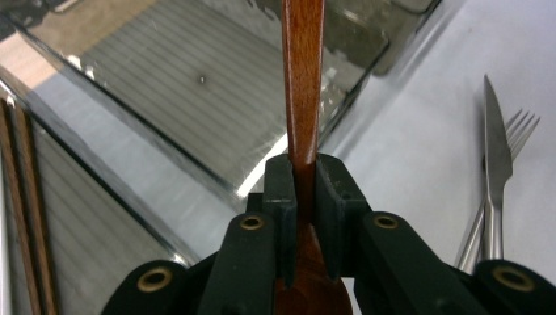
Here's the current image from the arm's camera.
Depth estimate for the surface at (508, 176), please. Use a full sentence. From the lens, the surface at (508, 176) is about 22.8 centimetres away.
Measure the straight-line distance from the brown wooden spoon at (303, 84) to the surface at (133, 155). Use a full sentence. Measured point to point, the brown wooden spoon at (303, 84) and the surface at (133, 155) are 19.6 centimetres apart.
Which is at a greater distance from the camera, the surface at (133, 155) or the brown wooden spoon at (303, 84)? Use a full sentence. Of the surface at (133, 155) and the brown wooden spoon at (303, 84), the one sitting further away is the surface at (133, 155).
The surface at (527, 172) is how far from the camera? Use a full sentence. The z-distance from the camera to the surface at (527, 172) is 24.6 centimetres.
